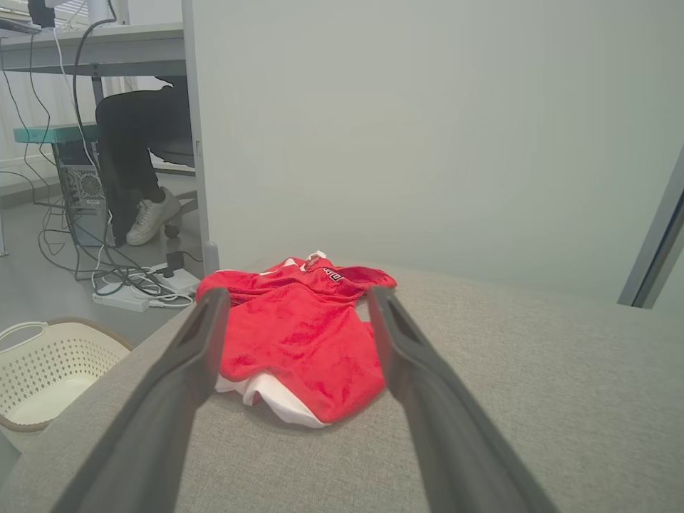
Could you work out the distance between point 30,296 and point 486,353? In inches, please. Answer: 57 inches
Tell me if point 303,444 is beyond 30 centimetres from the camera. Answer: no
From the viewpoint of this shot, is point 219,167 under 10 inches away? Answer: no
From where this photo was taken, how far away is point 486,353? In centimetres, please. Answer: 36 centimetres
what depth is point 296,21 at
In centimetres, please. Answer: 70 centimetres
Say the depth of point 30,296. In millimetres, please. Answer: 1126 millimetres
